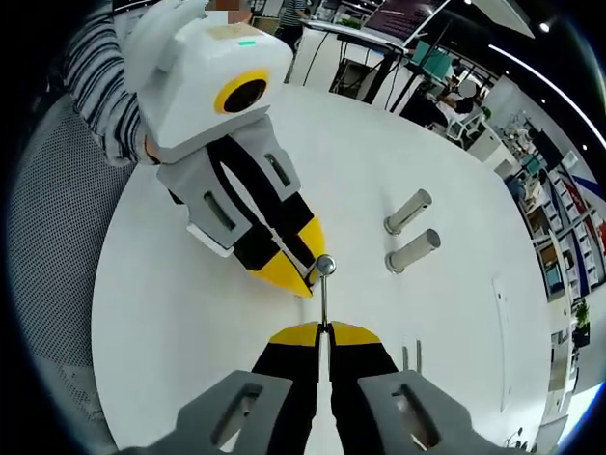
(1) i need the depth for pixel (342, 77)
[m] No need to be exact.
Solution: approx. 1.76 m
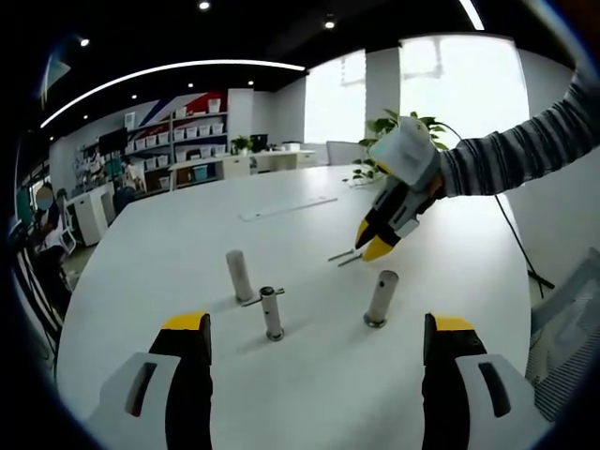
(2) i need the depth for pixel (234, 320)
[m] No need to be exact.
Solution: approx. 0.19 m
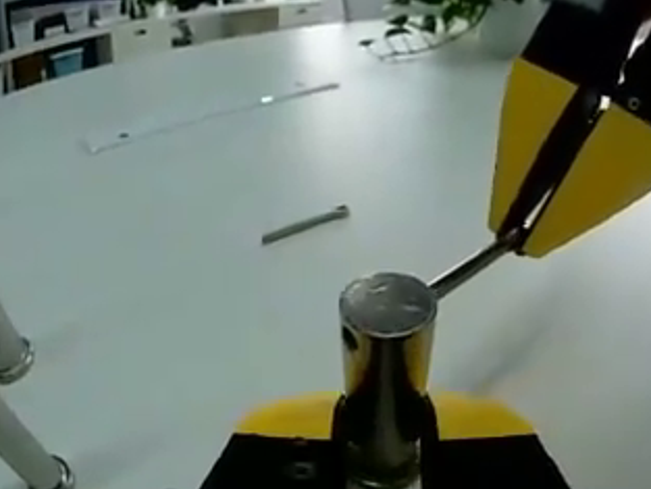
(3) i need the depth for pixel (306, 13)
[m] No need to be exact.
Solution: approx. 2.98 m
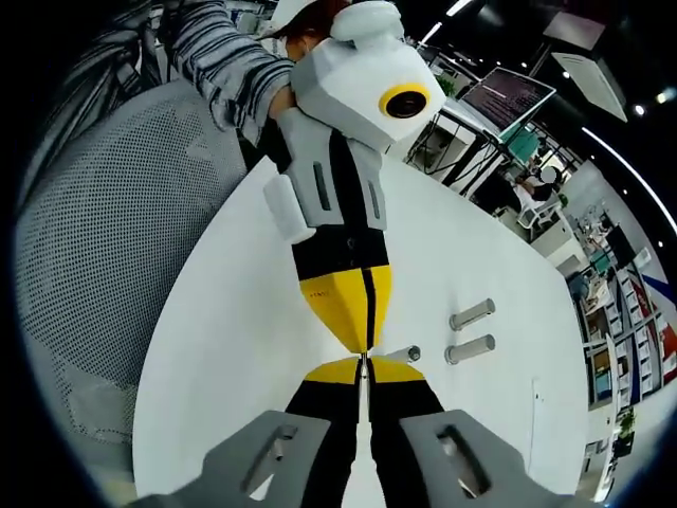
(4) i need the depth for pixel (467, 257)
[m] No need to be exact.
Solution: approx. 0.36 m
